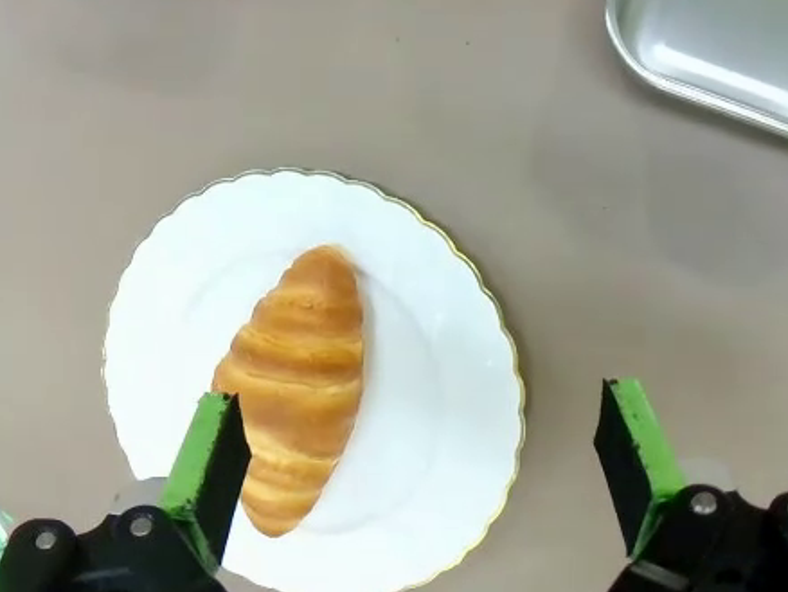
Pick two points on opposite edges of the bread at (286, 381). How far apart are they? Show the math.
Real span: about 6.5 cm
Edge pixels: (229, 350), (355, 420)
Span in pixels = sqrt((355 - 229)^2 + (420 - 350)^2) = 144 px
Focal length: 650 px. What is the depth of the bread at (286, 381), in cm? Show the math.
Distance from the camera = focal length * real span / span in pixels = 650 * 6.5 / 144 = 29.3 cm
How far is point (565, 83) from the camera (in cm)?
27.0
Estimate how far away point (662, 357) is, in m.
0.262
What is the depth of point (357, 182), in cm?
28.3
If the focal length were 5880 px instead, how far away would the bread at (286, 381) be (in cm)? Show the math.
Distance from the camera = focal length * real span / span in pixels = 5880 * 6.5 / 144 = 265.4 cm
